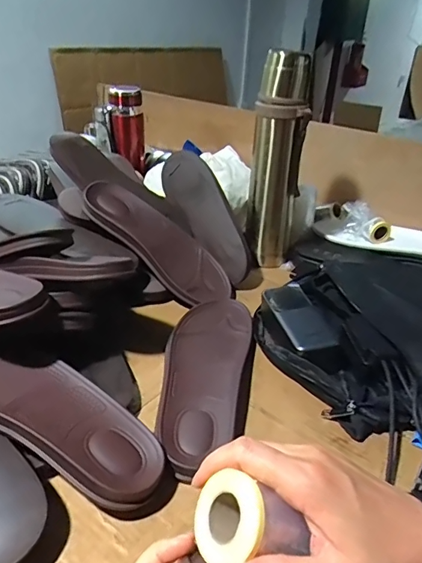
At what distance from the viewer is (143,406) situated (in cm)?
46.4

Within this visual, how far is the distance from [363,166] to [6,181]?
0.653 m

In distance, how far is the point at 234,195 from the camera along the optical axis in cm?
72.1

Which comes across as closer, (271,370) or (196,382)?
(196,382)

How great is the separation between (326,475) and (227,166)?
0.564m

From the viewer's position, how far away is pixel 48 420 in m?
0.379

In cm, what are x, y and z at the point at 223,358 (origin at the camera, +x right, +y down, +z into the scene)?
(1.5, 9.0, 50.7)

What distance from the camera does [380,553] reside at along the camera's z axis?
9.05 inches

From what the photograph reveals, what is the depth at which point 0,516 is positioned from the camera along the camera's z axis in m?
0.324

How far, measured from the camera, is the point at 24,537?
316mm

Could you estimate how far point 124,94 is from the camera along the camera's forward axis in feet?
2.902

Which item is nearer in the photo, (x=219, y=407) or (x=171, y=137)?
(x=219, y=407)

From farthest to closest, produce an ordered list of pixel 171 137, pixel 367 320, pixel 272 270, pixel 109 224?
pixel 171 137 > pixel 272 270 > pixel 109 224 > pixel 367 320

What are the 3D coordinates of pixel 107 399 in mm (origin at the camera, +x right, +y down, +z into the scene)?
(-99, 112, 415)

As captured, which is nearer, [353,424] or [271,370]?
[353,424]

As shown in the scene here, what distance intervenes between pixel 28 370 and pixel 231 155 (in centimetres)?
65.6

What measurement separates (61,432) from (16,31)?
2297mm

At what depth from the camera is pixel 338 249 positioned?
751 mm

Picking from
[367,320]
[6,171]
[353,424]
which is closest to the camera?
[353,424]

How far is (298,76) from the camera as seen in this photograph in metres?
0.612

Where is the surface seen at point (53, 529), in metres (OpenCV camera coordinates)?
(-0.127, 0.200, 0.352)

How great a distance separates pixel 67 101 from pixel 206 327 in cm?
194.6

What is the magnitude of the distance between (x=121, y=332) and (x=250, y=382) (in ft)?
0.562
